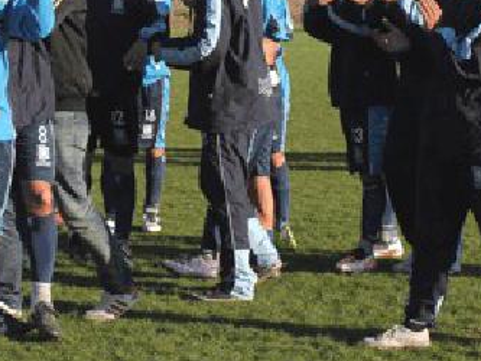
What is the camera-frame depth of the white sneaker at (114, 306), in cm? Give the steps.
Edge pixels: (85, 318), (137, 293)
True span across the view ≈ 31.1 cm
Span in the image = √((137 − 85)² + (318 − 293)²) = 58 px
Focal length ≈ 1410 px
Depth = focal length × true span ÷ span in the image = 1410 × 31.1 ÷ 58 = 756.1 cm
